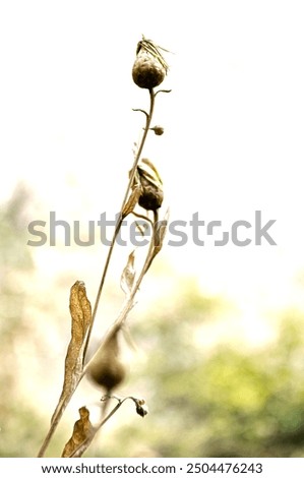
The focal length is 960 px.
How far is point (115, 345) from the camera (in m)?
0.39
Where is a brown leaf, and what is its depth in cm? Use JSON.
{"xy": [74, 345], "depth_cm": 39.5}
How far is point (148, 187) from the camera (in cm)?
41.6
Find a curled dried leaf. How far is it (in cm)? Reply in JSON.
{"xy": [79, 435], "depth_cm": 40.3}
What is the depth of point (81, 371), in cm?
39.4
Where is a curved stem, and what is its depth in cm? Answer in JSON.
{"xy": [120, 215], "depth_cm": 40.9}
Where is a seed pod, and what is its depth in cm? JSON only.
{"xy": [108, 365], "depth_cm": 38.6}
